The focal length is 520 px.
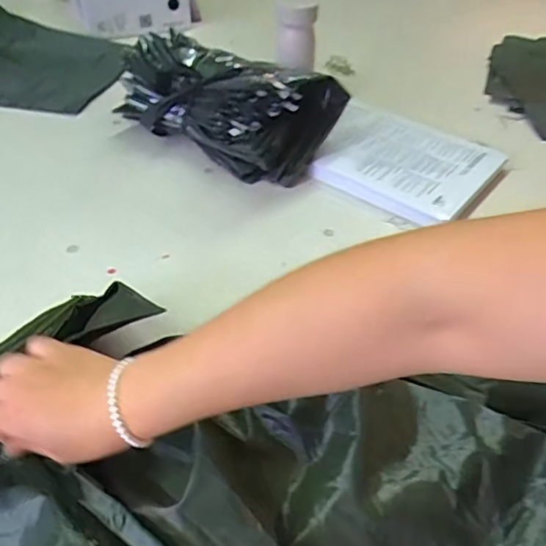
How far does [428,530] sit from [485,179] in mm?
534

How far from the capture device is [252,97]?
726 mm

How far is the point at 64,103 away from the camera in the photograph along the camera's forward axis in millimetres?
925

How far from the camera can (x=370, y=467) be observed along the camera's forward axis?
384mm

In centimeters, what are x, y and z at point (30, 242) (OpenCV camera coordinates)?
(-30.8, -3.9, 66.6)

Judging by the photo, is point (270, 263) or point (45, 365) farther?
point (270, 263)

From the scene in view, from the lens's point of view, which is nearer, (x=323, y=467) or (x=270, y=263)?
(x=323, y=467)

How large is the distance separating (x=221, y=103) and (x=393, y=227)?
0.303 m

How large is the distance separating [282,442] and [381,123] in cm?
58.9

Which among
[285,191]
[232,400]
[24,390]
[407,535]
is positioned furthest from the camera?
[285,191]

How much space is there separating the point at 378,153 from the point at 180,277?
1.204 feet

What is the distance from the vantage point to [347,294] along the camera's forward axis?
0.259 m

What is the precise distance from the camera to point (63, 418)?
33.0cm

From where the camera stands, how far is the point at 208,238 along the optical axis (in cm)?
66.6

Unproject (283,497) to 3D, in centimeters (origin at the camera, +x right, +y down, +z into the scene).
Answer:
(0.8, 16.4, 38.4)

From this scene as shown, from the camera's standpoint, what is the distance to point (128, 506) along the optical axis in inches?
13.99

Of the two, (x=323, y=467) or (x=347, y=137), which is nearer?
(x=323, y=467)

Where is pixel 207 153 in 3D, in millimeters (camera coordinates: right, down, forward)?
(-96, -175, 769)

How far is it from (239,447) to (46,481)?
14.1 cm

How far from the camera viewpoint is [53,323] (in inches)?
19.78

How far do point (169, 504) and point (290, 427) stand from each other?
104 millimetres

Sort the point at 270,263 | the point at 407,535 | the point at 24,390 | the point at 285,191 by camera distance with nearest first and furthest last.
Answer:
1. the point at 24,390
2. the point at 407,535
3. the point at 270,263
4. the point at 285,191

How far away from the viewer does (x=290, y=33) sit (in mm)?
875
